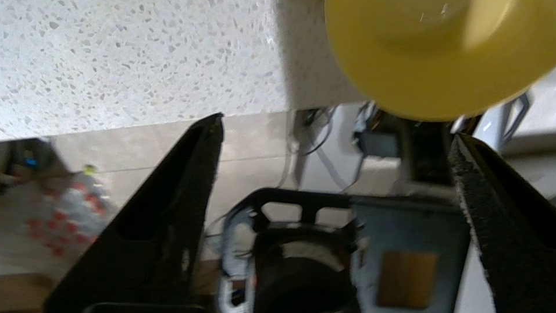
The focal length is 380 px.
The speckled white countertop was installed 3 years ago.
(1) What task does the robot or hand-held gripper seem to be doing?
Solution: It seems to be reaching toward or placing a yellow bowl at the edge of a speckled counter.
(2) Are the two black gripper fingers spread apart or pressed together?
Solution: The gripper fingers are spread apart.
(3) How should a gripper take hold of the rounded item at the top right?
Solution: Gently, by its rim
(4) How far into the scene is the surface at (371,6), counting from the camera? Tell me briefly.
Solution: 22.2 cm, roughly.
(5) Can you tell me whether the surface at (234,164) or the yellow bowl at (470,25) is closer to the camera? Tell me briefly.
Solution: Should be the yellow bowl at (470,25).
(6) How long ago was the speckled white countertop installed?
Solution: 3 years ago
